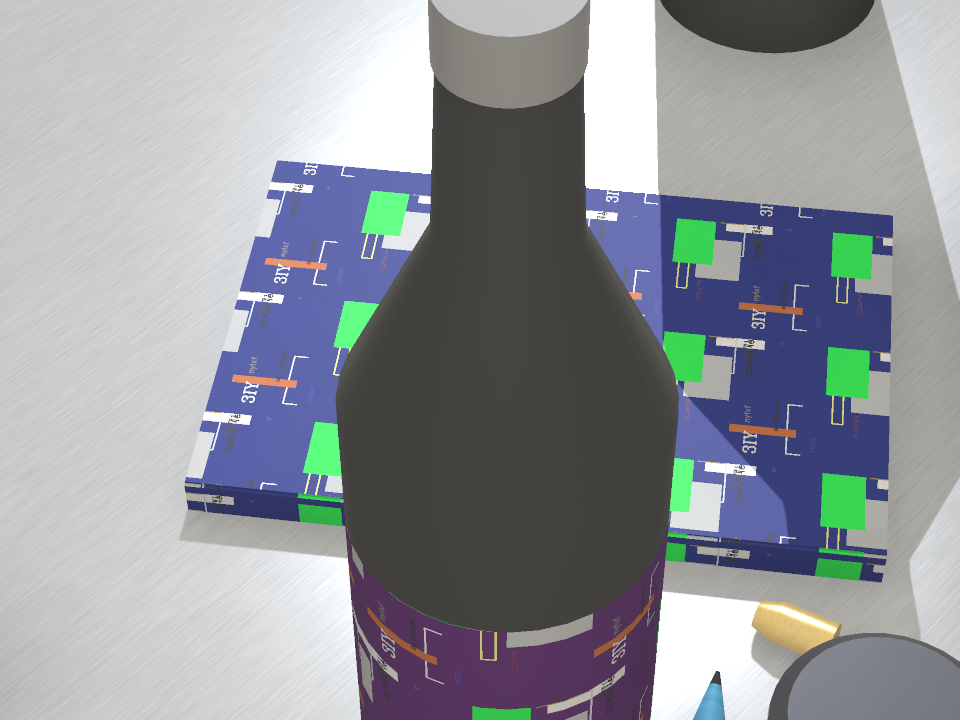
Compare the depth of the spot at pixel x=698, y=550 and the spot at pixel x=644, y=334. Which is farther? The spot at pixel x=698, y=550 sits farther back.
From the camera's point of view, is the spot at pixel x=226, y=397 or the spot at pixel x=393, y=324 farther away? I'd go with the spot at pixel x=226, y=397.
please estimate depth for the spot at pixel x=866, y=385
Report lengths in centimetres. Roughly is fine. The depth is 72 cm.
